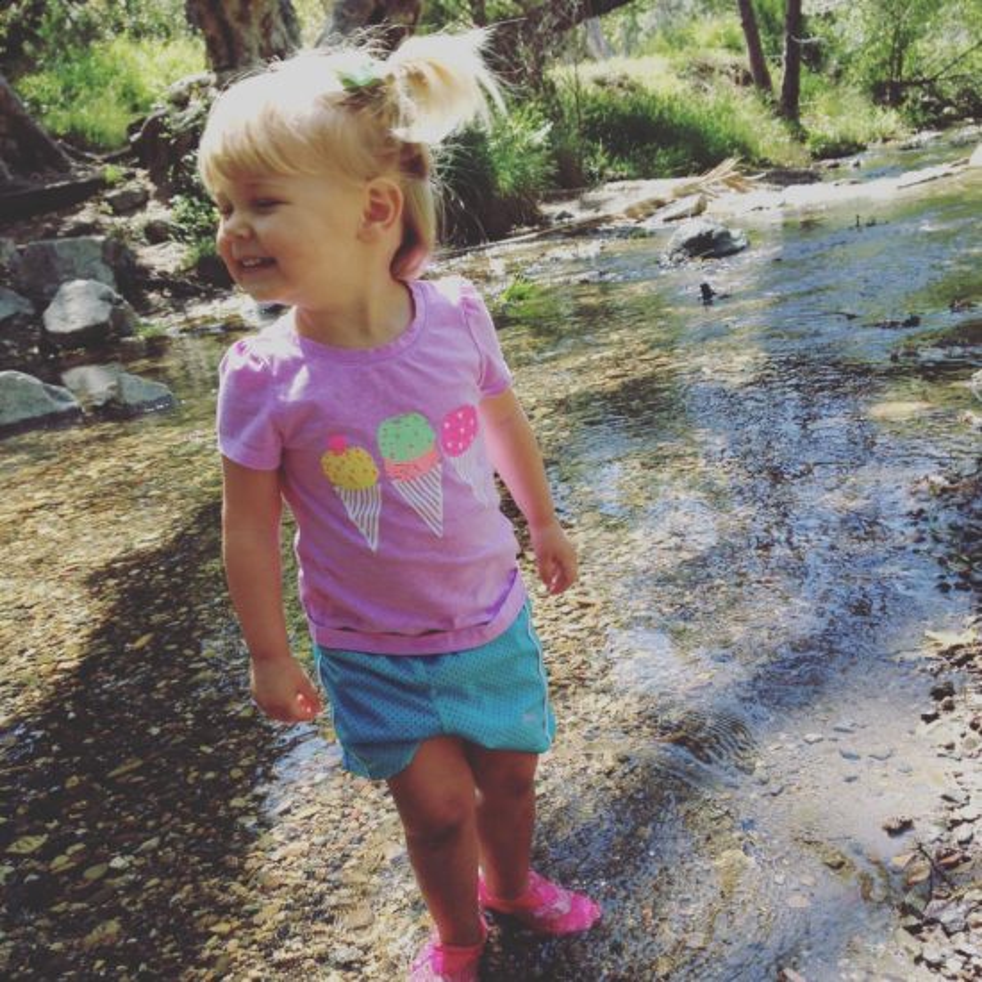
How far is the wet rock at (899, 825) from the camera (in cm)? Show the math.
Edge pixels: (882, 829), (913, 823)
Real size ≈ 5.5 cm
Size in the image = √((913 - 882)² + (829 - 823)²) = 32 px
Focal length ≈ 980 px
Depth = focal length · real size / size in the image = 980 · 5.5 / 32 = 168.4 cm
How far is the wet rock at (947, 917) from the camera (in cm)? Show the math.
Edge pixels: (924, 915), (968, 915)
Real size ≈ 6.9 cm
Size in the image = 968 - 924 = 44 px
Depth = focal length · real size / size in the image = 980 · 6.9 / 44 = 153.7 cm
